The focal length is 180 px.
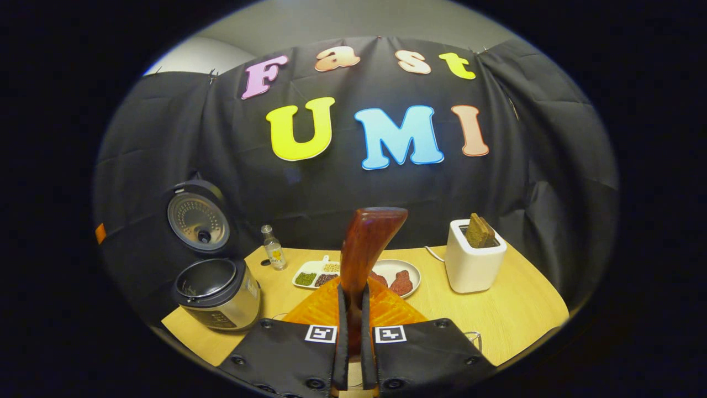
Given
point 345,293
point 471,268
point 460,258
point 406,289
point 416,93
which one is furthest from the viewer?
point 416,93

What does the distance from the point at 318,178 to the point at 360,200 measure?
21.9 centimetres

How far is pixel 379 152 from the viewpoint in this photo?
0.747 metres

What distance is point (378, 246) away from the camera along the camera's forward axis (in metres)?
0.095

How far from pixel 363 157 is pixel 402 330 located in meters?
0.753

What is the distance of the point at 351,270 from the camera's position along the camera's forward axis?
0.327 feet

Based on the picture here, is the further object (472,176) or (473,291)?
(472,176)

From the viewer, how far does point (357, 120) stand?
722 mm

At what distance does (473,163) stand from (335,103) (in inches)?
29.67

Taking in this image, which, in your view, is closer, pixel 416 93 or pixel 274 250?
pixel 274 250

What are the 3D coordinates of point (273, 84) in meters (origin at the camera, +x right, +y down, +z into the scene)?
(-0.448, -0.746, 0.692)

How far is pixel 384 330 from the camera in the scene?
2.51 inches

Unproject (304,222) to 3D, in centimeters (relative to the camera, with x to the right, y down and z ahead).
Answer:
(-23.8, 10.7, 82.3)

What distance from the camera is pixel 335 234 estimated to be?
835mm

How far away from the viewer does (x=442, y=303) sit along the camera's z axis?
0.343 m

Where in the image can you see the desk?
(513, 315)

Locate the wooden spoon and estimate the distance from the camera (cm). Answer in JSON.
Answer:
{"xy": [364, 249], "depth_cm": 9.5}

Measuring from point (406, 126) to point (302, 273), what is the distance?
2.636 feet

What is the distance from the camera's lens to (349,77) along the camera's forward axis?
2.236 ft
